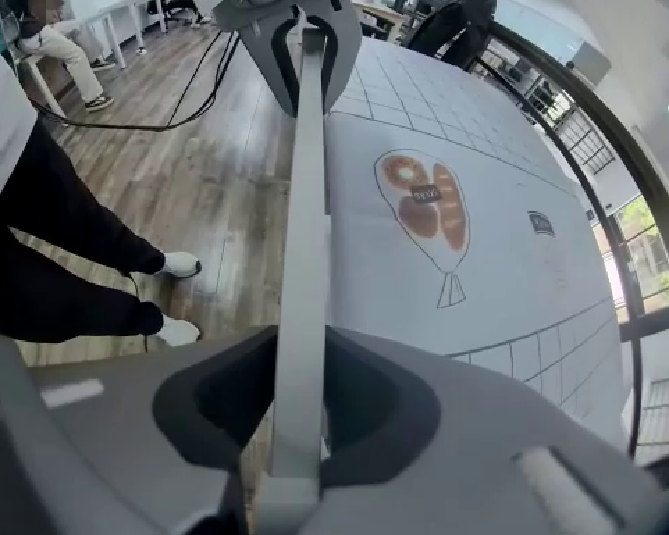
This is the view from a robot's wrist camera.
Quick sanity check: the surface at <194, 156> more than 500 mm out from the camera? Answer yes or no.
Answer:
yes
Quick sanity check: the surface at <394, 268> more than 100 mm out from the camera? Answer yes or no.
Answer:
yes
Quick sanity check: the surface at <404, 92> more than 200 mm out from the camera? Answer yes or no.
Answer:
yes
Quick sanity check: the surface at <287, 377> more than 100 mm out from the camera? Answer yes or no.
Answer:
no
